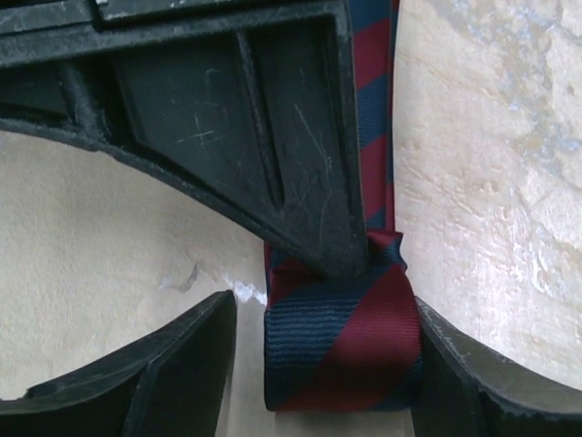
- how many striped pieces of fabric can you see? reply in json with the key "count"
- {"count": 1}
- How far is the surface at x=543, y=100 located from the point near x=339, y=343?
- Around 14.1 cm.
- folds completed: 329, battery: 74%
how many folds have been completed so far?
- 329 folds have been completed so far.
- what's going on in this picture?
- a black gripper is up close to a folded or looped navy and dark red striped ribbon on a pale, stone-like surface.
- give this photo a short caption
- gripper at a striped ribbon
- From the camera, how far is the surface at x=477, y=182?
- Around 16.7 cm.
